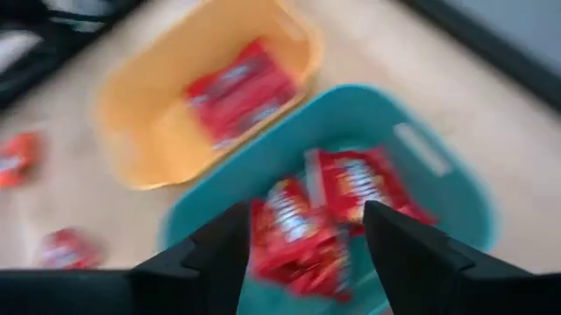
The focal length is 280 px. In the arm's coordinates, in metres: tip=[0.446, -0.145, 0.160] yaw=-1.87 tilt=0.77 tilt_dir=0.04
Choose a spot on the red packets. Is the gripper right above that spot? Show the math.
Red packets: at (302, 231)
Going straight down, the gripper lands at: (342, 234)
Offset right in the picture: about -0.028 m
Offset up in the picture: about 0.002 m
Picture right, in the arm's axes = (cos(yaw), sin(yaw)) = (cos(-1.87), sin(-1.87)) = (-0.295, -0.956)
Picture up, in the arm's axes = (-sin(yaw), cos(yaw)) = (0.956, -0.295)
Move = offset right * picture right + offset up * picture up = -0.028 * (-0.295, -0.956) + 0.002 * (0.956, -0.295) = (0.010, 0.026) m
Target = tip + move = (0.446, -0.145) + (0.010, 0.026) = (0.456, -0.119) m
Length of the move = sqrt(0.010^2 + 0.026^2) = 0.028 m
Lined up (within 0.02 m)? 0.028 >= 0.02, so no
